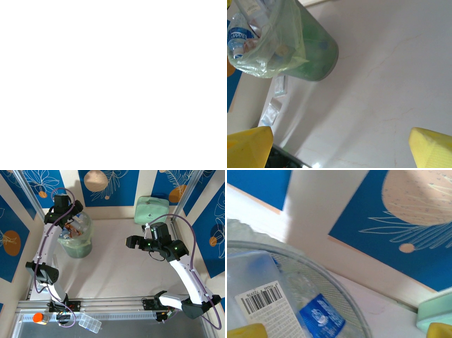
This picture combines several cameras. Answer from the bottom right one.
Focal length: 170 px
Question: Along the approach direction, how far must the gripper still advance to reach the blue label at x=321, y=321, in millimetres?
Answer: Approximately 47 millimetres.

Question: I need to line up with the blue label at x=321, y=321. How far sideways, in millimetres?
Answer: Left: 22 millimetres.

